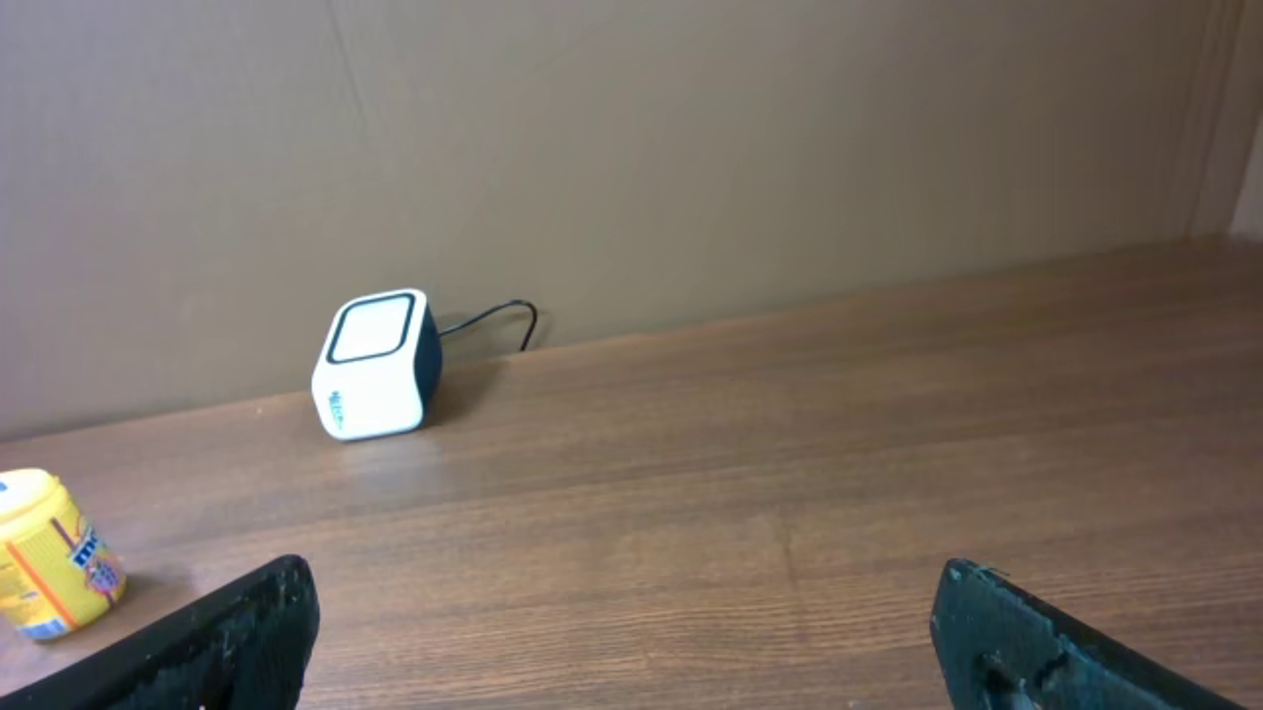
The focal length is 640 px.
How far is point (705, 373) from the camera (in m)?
0.535
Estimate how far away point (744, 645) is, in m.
0.295
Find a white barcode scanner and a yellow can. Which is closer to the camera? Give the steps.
White barcode scanner: at (375, 377), depth ≈ 52.0 cm
Yellow can: at (64, 580), depth ≈ 37.8 cm
Compare the depths: 37.8 < 52.0
Answer: yellow can
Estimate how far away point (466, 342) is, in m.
0.660
